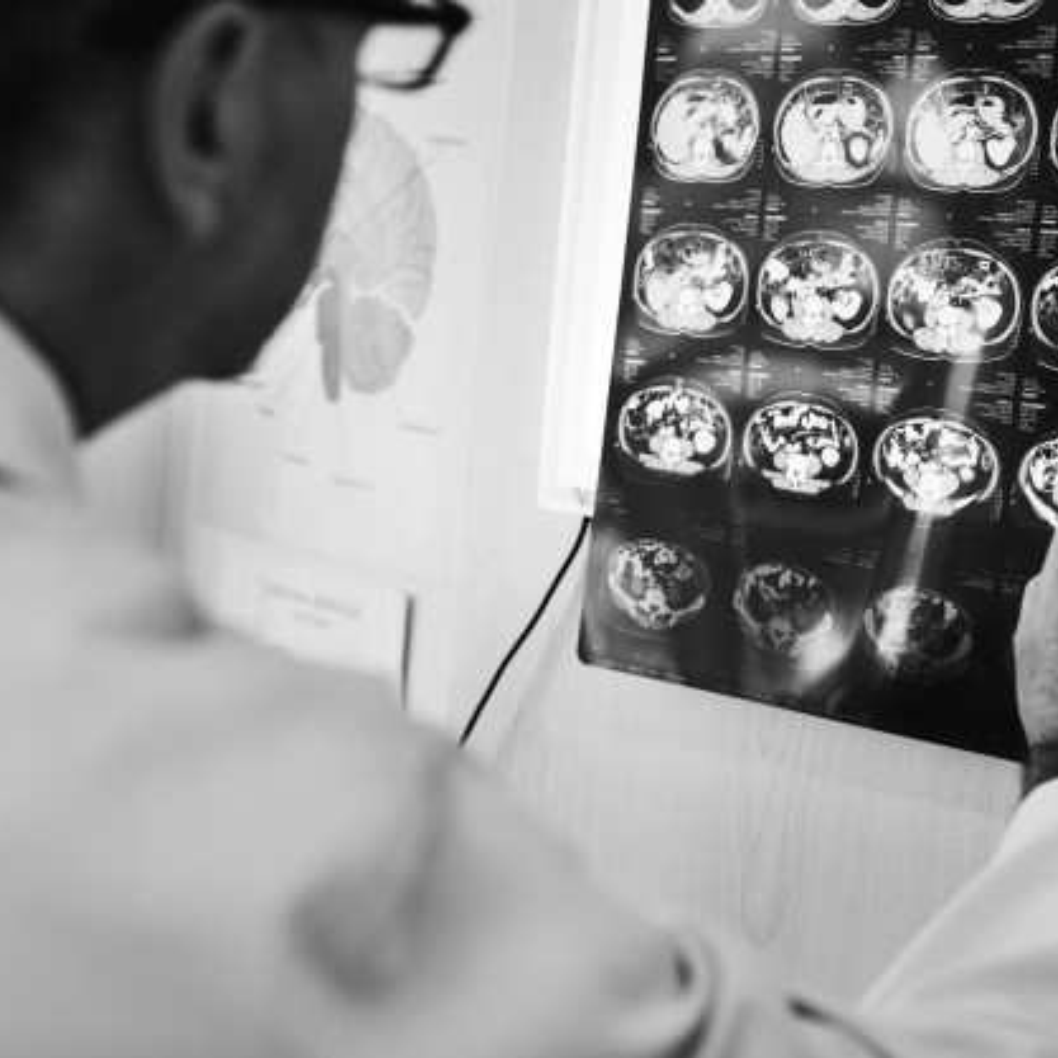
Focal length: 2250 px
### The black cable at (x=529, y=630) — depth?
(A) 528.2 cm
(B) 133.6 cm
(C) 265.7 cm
B

